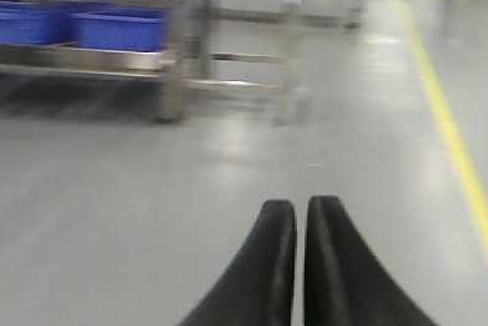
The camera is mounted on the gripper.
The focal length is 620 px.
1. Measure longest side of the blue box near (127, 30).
about 0.37 m
